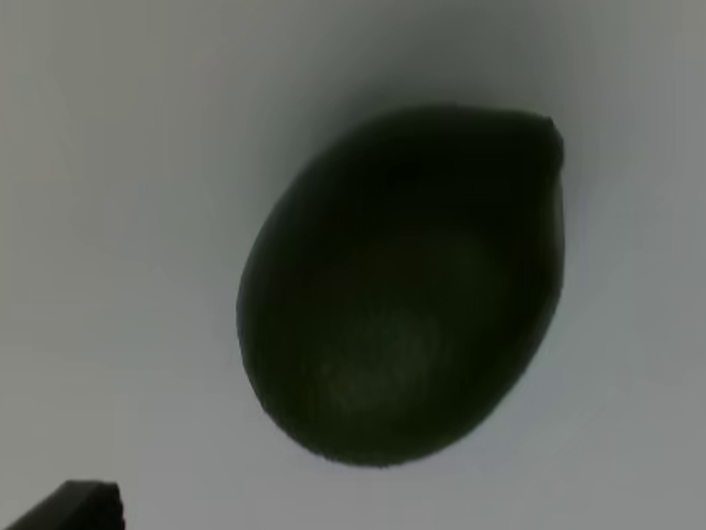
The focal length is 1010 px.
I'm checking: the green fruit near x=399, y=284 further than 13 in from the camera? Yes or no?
no
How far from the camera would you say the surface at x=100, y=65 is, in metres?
0.242
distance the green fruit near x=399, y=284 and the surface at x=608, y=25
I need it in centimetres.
8.4
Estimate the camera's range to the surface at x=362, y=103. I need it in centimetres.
23.5
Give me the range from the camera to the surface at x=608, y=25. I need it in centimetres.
22.0
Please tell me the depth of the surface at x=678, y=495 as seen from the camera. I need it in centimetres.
25.9
